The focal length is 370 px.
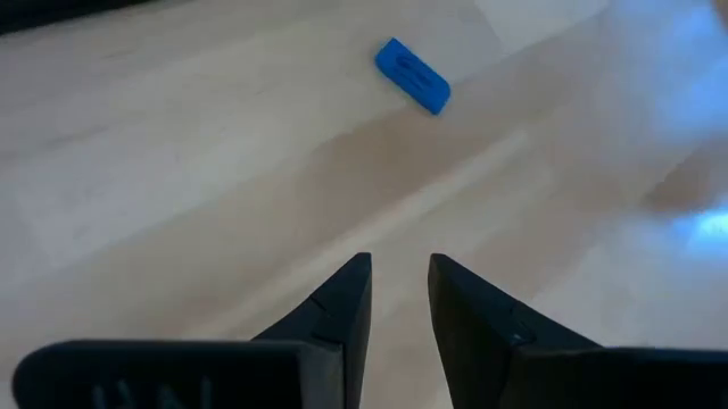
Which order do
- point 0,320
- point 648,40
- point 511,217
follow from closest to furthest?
point 0,320 < point 511,217 < point 648,40

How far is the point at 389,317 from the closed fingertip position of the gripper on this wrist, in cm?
8.4

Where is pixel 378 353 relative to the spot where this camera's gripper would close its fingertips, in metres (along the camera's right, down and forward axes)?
(-0.005, 0.052, 0.070)

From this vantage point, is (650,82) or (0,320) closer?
(0,320)

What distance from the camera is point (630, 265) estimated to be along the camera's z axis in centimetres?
25.5

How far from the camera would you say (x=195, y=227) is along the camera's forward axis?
0.162 metres

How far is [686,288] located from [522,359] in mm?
308

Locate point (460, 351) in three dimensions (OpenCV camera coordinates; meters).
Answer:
(0.020, 0.031, 0.079)

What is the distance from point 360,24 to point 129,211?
159mm

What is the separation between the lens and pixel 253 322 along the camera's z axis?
16.3 cm

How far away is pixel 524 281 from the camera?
0.220 metres

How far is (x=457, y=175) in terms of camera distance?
0.219 m

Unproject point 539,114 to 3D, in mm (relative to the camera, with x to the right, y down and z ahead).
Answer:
(120, -65, 256)

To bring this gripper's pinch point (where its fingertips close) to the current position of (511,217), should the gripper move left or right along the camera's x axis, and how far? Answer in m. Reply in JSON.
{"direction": "right", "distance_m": 0.079}

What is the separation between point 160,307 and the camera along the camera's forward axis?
0.495ft

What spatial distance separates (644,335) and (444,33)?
0.797 ft

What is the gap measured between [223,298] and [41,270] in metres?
0.067

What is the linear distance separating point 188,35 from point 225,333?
14.3 cm

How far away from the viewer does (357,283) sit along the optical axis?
0.083 metres

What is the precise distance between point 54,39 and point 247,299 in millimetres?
140

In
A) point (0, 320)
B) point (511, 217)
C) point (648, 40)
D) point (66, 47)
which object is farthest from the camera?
point (648, 40)

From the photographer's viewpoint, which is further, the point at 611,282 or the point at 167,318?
the point at 611,282

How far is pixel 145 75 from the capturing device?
0.168 meters

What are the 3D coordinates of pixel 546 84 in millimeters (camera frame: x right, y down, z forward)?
(129, -89, 264)

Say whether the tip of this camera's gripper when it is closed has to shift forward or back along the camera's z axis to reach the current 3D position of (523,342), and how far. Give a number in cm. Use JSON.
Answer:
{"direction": "back", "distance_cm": 5.1}

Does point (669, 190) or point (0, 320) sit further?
point (669, 190)

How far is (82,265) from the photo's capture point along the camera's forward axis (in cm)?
14.5
